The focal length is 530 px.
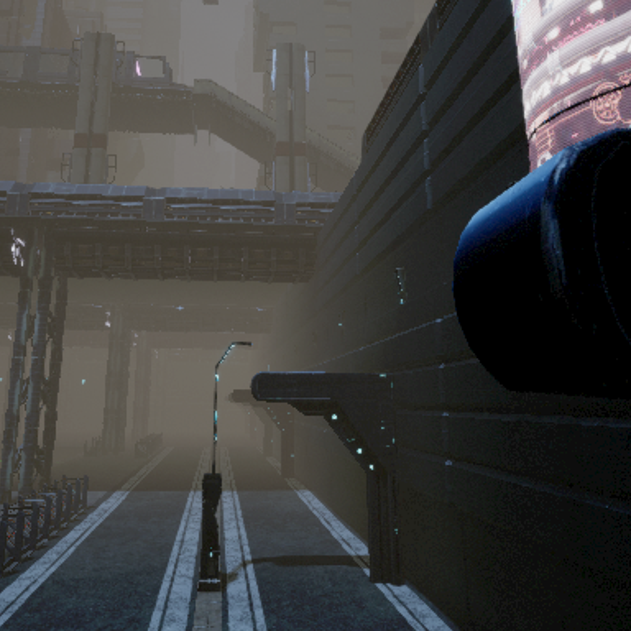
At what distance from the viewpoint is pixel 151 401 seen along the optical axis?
77.7 meters

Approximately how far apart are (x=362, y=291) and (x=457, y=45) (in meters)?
8.63

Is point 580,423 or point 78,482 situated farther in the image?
point 78,482

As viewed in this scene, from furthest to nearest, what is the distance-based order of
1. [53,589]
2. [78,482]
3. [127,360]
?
[127,360] → [78,482] → [53,589]

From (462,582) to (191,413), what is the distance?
71.9 meters

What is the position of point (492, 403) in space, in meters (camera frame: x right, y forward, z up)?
(2.84, 9.16, -1.41)

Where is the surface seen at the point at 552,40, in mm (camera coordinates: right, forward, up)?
(3289, 7613, 3892)

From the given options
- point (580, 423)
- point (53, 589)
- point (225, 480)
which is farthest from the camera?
point (225, 480)

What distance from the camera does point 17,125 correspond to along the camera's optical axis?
130 ft

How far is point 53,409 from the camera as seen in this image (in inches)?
949

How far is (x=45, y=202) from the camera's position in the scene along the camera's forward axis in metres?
22.2

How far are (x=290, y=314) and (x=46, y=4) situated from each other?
45.1 metres

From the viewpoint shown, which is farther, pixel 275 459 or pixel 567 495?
pixel 275 459

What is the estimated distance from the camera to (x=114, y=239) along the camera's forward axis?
75.0ft

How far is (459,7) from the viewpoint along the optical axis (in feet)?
33.6

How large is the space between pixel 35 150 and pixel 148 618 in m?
51.1

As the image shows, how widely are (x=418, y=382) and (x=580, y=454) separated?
5.35 meters

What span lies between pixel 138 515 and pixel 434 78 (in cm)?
1774

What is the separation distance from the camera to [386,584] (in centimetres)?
1317

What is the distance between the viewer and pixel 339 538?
1737 cm

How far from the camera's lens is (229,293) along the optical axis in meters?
38.1

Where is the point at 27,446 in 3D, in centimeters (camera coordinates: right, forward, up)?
(-1225, 2131, -550)

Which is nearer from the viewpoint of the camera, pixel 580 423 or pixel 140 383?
pixel 580 423
